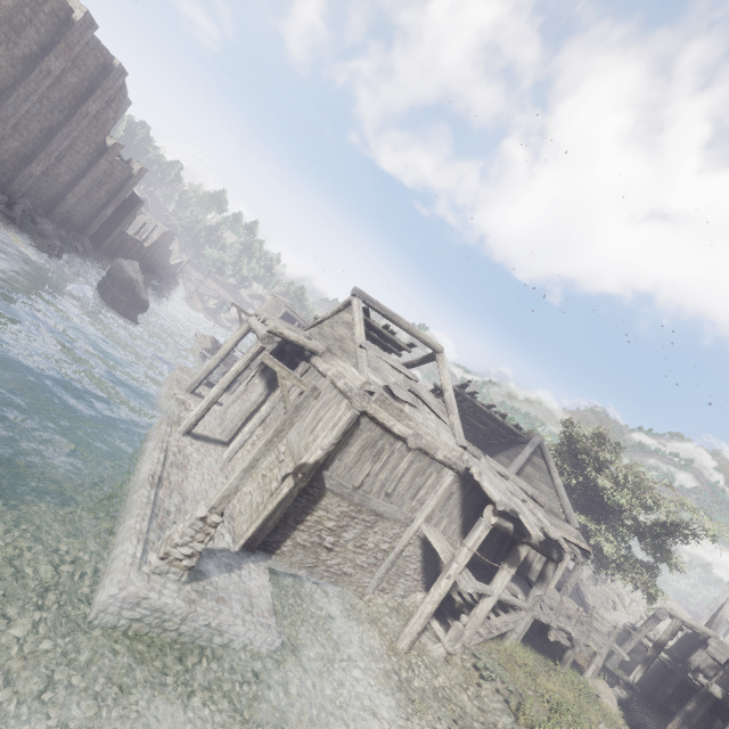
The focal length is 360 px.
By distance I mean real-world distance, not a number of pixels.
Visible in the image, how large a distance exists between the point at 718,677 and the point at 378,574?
39.8ft

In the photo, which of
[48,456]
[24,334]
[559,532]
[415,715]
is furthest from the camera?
[24,334]

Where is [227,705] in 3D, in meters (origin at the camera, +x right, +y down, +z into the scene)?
(-2.54, 6.32, 6.75)

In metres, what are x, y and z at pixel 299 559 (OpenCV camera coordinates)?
(-2.04, 6.08, 11.34)

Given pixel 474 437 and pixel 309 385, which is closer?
pixel 309 385

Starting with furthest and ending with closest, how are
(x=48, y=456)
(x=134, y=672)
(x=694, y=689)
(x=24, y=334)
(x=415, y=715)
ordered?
(x=694, y=689), (x=24, y=334), (x=48, y=456), (x=415, y=715), (x=134, y=672)

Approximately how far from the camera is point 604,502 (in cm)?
2289

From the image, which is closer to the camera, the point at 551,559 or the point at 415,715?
the point at 415,715

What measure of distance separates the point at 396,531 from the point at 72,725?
9.20 meters

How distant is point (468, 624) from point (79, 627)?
10.9m

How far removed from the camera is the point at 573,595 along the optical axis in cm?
3231

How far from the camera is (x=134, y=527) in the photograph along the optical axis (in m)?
8.14

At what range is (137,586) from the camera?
697cm

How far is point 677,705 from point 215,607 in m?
31.0

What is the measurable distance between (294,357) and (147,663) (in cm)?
1146

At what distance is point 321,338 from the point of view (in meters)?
16.0

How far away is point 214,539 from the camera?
991 centimetres

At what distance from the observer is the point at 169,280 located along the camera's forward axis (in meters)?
63.0

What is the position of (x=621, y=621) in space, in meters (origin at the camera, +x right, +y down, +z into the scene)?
(26.34, 26.34, 37.38)

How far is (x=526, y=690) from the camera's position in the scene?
11.2 metres

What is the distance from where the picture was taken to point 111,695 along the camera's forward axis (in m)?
5.78

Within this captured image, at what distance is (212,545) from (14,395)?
7759 millimetres
